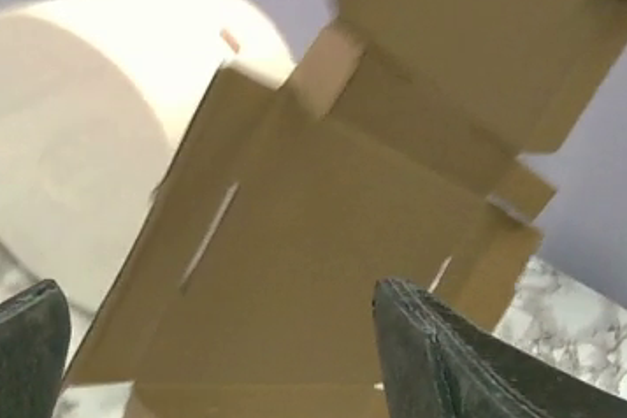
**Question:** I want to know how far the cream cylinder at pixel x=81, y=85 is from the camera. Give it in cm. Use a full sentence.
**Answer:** From the look of it, the cream cylinder at pixel x=81, y=85 is 45.8 cm from the camera.

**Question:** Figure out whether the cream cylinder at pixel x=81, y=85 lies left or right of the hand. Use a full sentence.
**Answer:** The lateral correction needed for the cream cylinder at pixel x=81, y=85 is to the left.

